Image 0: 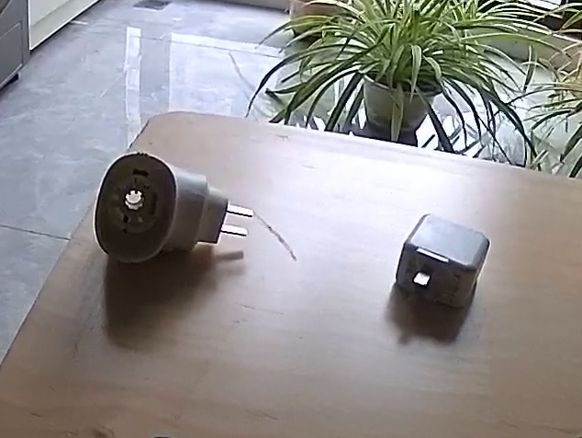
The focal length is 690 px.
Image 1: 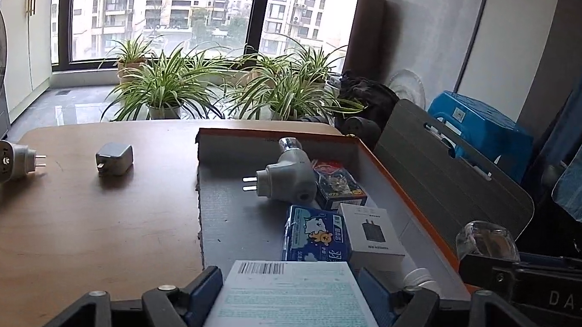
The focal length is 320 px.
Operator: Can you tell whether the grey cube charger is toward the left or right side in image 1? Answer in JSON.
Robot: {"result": "left"}
